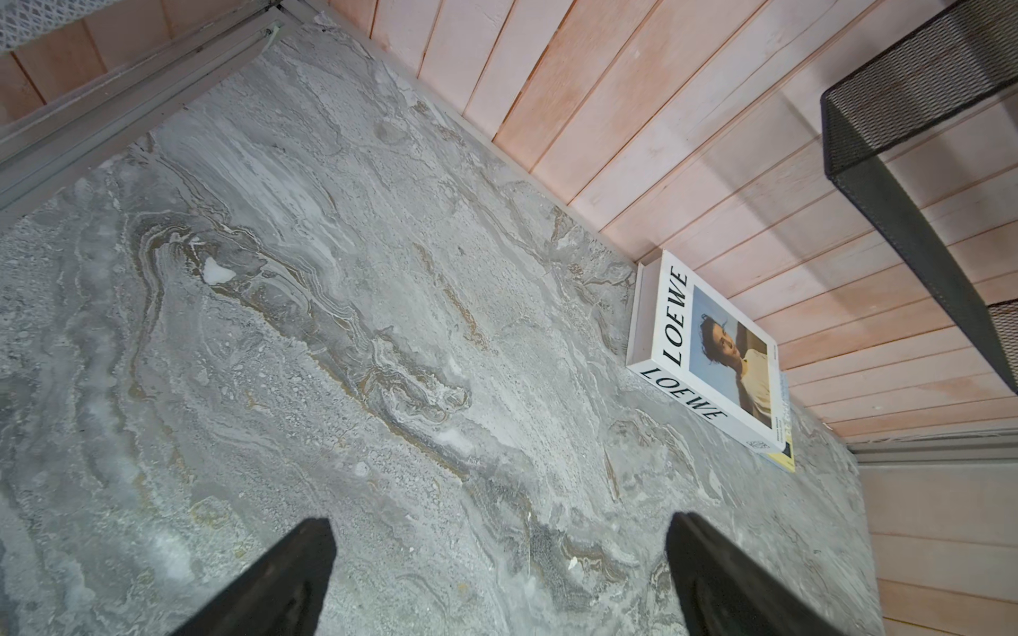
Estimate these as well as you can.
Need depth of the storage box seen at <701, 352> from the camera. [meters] Roughly 0.465 metres
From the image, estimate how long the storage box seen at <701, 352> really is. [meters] Roughly 0.279 metres
